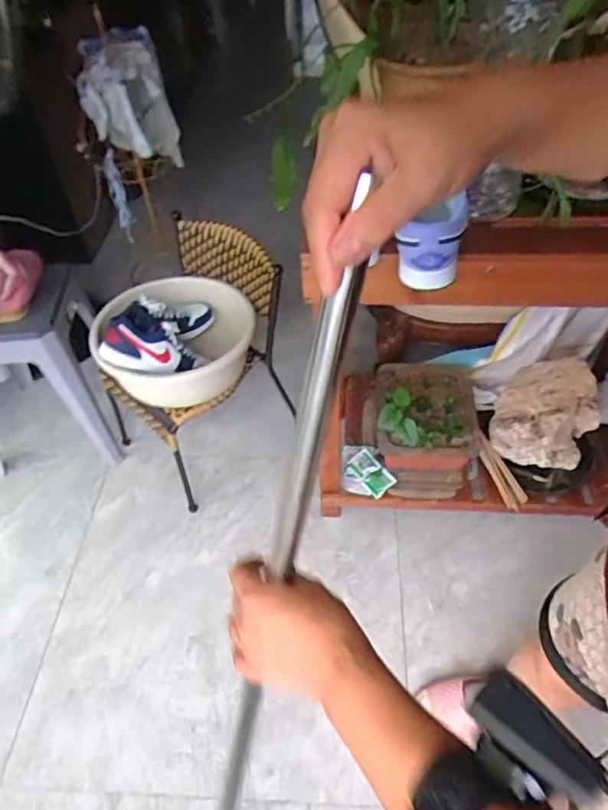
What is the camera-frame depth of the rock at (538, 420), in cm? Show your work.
Edges: (565, 357), (565, 471)
Real size across the view ≈ 25.9 cm
Apparent size = 471 − 357 = 114 px
Focal length ≈ 570 px
Depth = focal length × real size ÷ apparent size = 570 × 25.9 ÷ 114 = 129.5 cm
